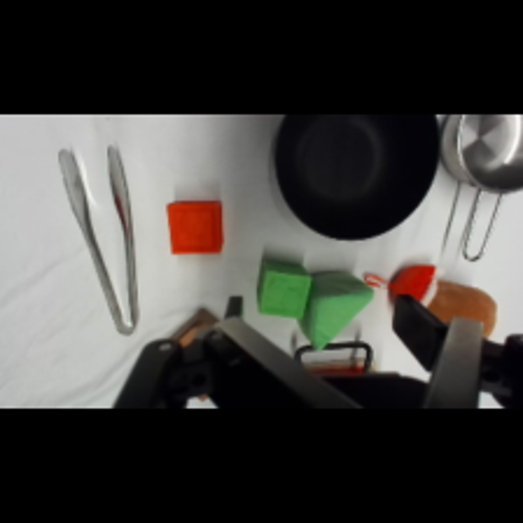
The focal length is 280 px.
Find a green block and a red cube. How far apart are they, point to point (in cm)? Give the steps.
Green block: pixel (314, 297), depth ≈ 33.8 cm
Red cube: pixel (194, 227), depth ≈ 31.6 cm
Offset in the image plane ≈ 15.9 cm
Depth offset = 33.8 - 31.6 = 2.2 cm
Total distance = √(offset in the image plane² + depth offset²) = √(15.9² + 2.2²) = 16.1 cm
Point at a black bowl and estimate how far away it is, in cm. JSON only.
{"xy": [356, 173], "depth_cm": 36.0}
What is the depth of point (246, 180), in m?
0.35
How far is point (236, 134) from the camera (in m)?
0.34
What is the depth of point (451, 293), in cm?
37.1
